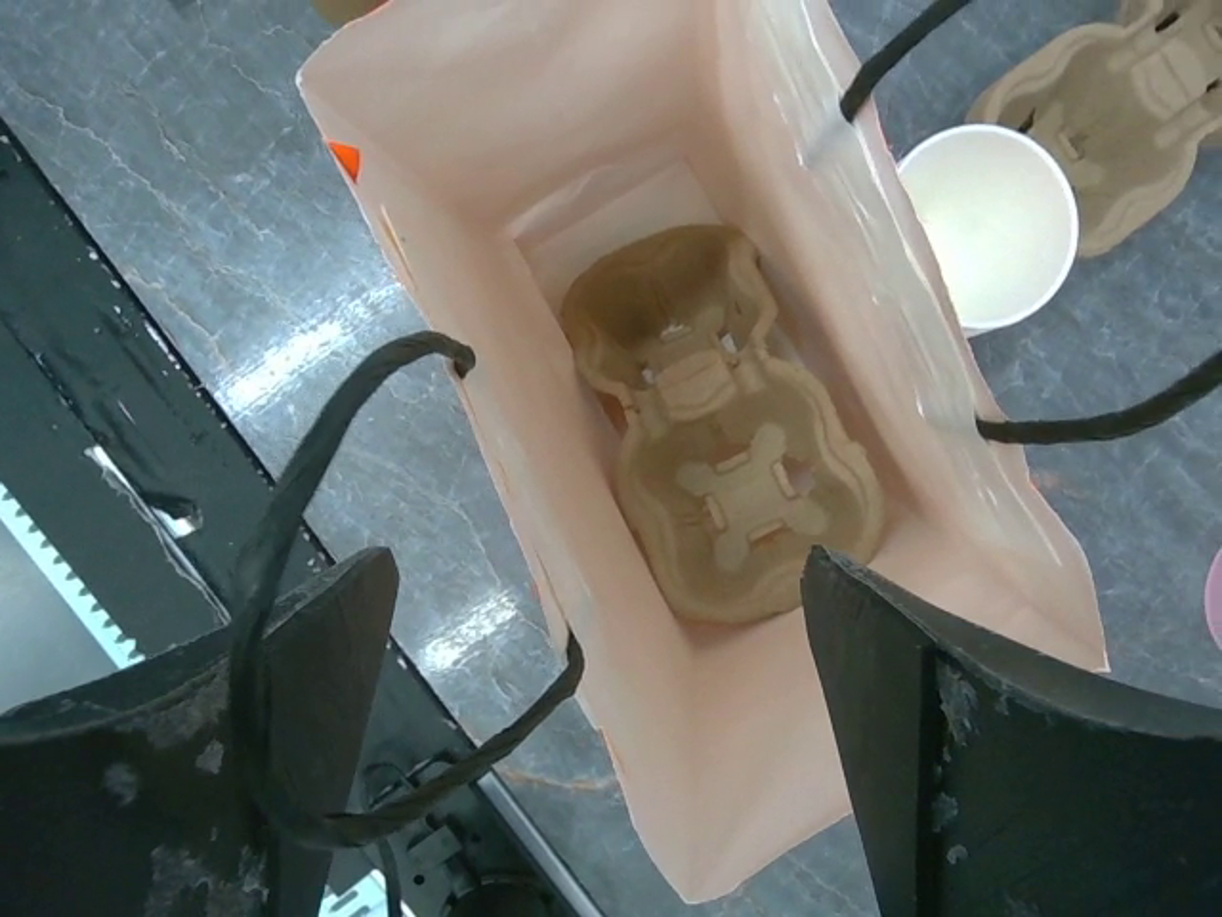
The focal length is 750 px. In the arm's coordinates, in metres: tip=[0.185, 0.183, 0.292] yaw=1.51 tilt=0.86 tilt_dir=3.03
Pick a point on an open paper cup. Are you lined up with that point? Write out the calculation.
Open paper cup: pixel (990, 218)
Going straight down, the gripper lands at: (586, 533)
Offset right in the image ≈ 0.205 m
Offset up in the image ≈ 0.137 m
Image right, in the arm's axes = (cos(yaw), sin(yaw)) = (cos(1.51), sin(1.51)) = (0.061, 0.998)
Image up, in the arm's axes = (-sin(yaw), cos(yaw)) = (-0.998, 0.061)
Move = offset right * image right + offset up * image up = 0.205 * (0.061, 0.998) + 0.137 * (-0.998, 0.061) = (-0.124, 0.213) m
Target = tip + move = (0.185, 0.183) + (-0.124, 0.213) = (0.061, 0.396) m
Distance to move = sqrt((-0.124)^2 + 0.213^2) = 0.246 m
Lined up (within 0.02 m)? 0.246 >= 0.02, so no
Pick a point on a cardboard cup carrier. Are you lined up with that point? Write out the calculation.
Cardboard cup carrier: pixel (716, 430)
Going straight down, the gripper lands at: (586, 533)
Offset right in the image ≈ 0.066 m
Offset up in the image ≈ 0.033 m
Image right, in the arm's axes = (cos(yaw), sin(yaw)) = (cos(1.51), sin(1.51)) = (0.061, 0.998)
Image up, in the arm's axes = (-sin(yaw), cos(yaw)) = (-0.998, 0.061)
Move = offset right * image right + offset up * image up = 0.066 * (0.061, 0.998) + 0.033 * (-0.998, 0.061) = (-0.029, 0.068) m
Target = tip + move = (0.185, 0.183) + (-0.029, 0.068) = (0.156, 0.251) m
Distance to move = sqrt((-0.029)^2 + 0.068^2) = 0.074 m
Lined up (within 0.02 m)? 0.074 >= 0.02, so no
